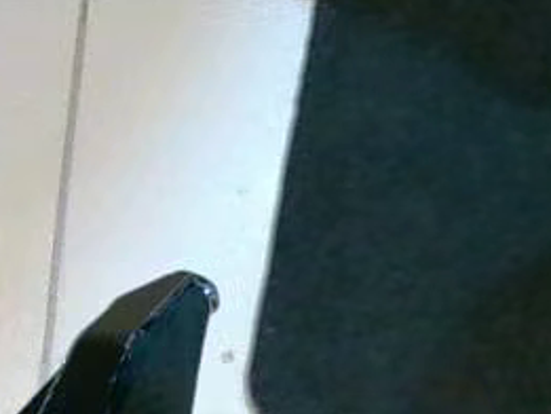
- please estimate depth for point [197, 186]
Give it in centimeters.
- Approximately 71 cm.
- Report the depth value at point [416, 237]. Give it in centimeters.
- Around 67 cm.
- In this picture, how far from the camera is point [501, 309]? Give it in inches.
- 26 in from the camera.
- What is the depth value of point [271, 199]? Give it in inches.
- It's about 28 in away.
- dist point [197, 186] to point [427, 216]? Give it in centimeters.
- Just about 19 cm.
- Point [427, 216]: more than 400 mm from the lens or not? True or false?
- true
